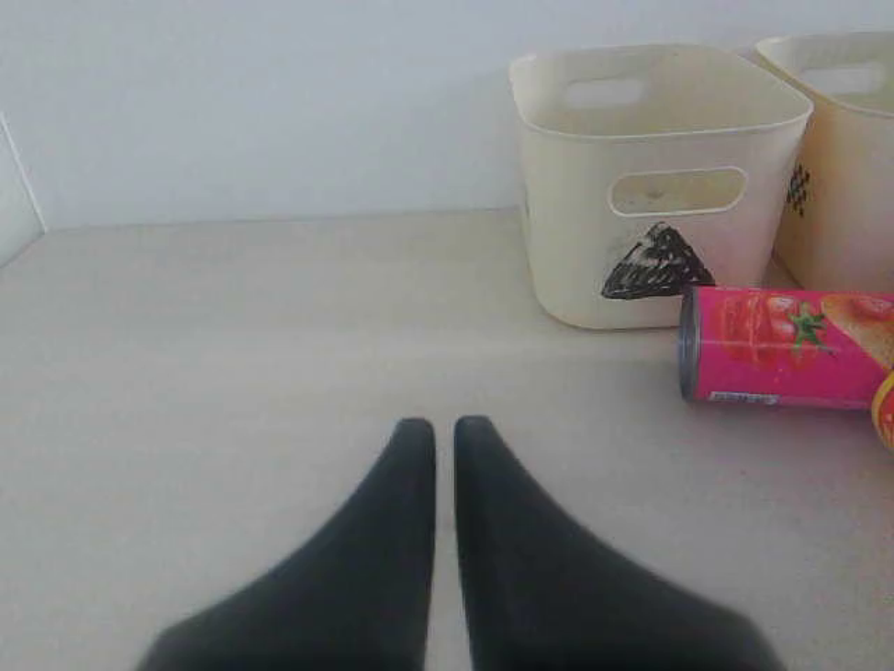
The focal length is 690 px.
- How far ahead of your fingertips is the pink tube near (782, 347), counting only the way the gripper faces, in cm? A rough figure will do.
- 23 centimetres
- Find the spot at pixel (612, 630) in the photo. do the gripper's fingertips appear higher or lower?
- higher
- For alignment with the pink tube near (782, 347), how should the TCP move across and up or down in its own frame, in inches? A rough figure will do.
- 7 inches to the right, 3 inches down
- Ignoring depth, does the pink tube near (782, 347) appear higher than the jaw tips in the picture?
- yes
